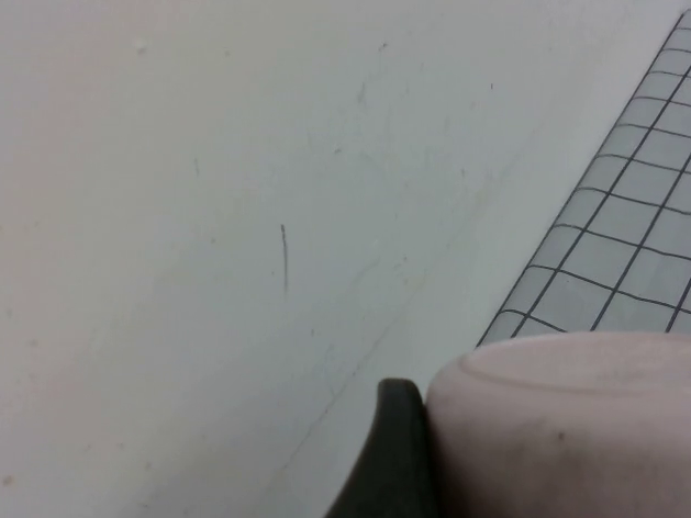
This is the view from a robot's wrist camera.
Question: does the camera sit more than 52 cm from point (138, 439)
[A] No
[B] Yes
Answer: [A] No

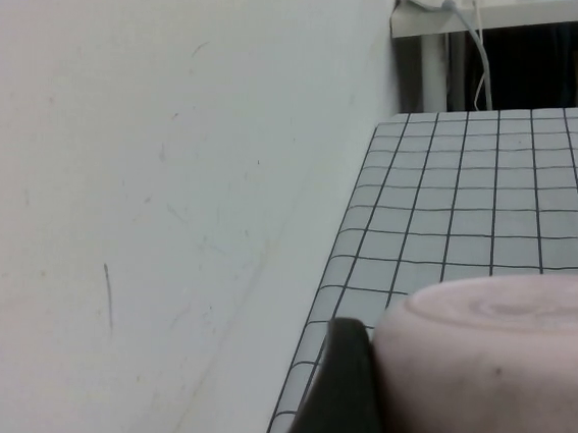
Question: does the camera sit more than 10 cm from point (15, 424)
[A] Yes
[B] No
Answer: [A] Yes

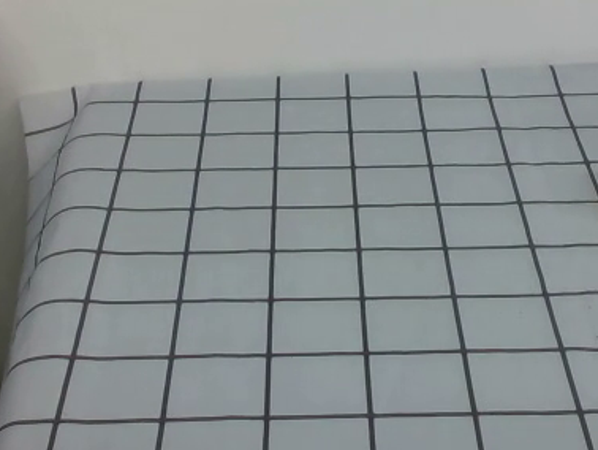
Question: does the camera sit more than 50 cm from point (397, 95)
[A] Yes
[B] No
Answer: [A] Yes

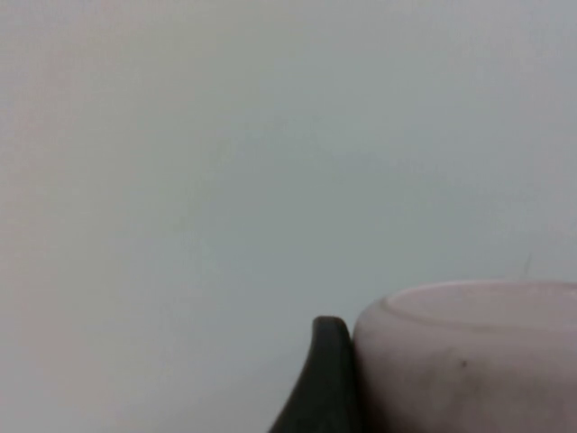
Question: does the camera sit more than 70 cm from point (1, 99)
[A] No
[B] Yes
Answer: [A] No

